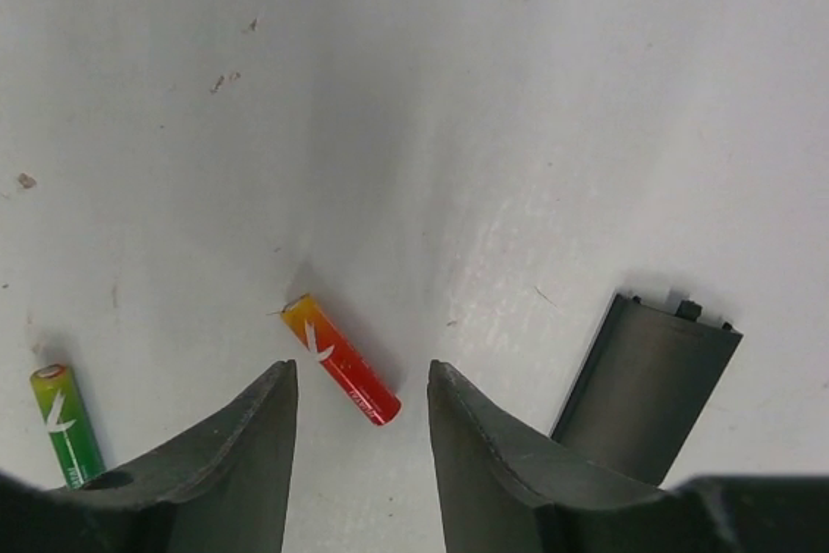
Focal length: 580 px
The red battery at (x=339, y=360) has a depth from the camera of 156 mm.
I need to move sideways to line up with the green battery at (x=66, y=423), and the move is 83 mm left.
The off-center distance of the red battery at (x=339, y=360) from the gripper centerline is 6 mm left.
